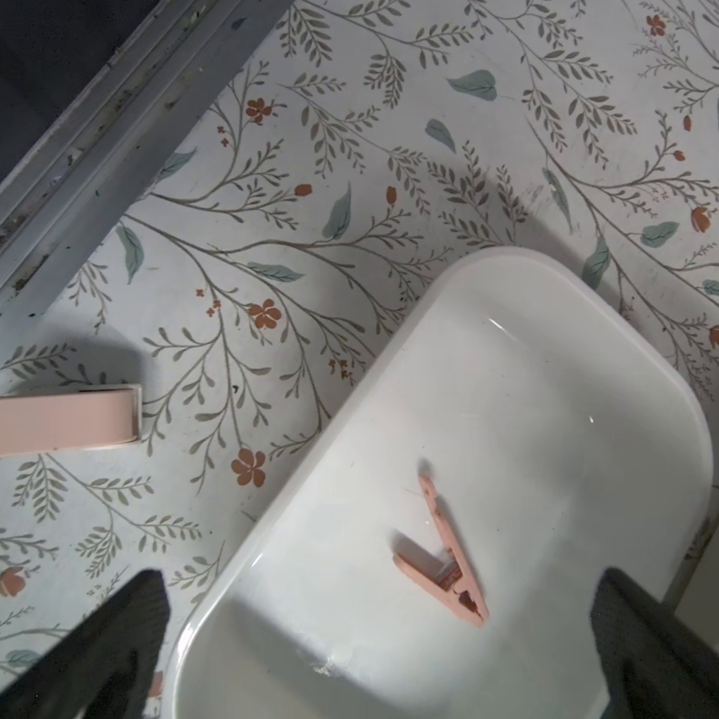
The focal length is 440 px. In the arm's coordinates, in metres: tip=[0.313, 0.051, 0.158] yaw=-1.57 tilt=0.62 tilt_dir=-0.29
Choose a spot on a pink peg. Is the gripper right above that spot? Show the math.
Pink peg: pixel (460, 567)
Going straight down, the gripper lands at: (322, 479)
Gap right in the image ≈ 0.072 m
Gap up in the image ≈ -0.043 m
Image right, in the arm's axes = (cos(yaw), sin(yaw)) = (cos(-1.57), sin(-1.57)) = (0.001, -1.000)
Image up, in the arm's axes = (-sin(yaw), cos(yaw)) = (1.000, 0.001)
Move = gap right × image right + gap up × image up = 0.072 × (0.001, -1.000) + (-0.043) × (1.000, 0.001) = (-0.043, -0.072) m
New position = tip + move = (0.313, 0.051) + (-0.043, -0.072) = (0.270, -0.021) m
Distance to move = √((-0.043)² + (-0.072)²) = 0.084 m
Lined up (within 0.02 m)? 0.084 ≥ 0.02, so no
